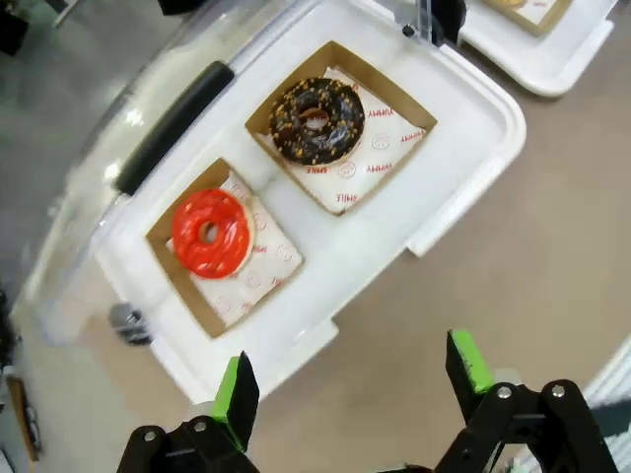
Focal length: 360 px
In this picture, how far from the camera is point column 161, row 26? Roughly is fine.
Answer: around 152 cm
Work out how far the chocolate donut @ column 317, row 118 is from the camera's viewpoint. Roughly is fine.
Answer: around 33 cm
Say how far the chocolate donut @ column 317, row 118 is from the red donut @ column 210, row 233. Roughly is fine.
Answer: around 16 cm
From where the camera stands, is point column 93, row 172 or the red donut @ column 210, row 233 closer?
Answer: point column 93, row 172
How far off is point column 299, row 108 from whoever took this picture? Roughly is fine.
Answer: around 32 cm
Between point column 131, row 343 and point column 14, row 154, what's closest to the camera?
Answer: point column 131, row 343
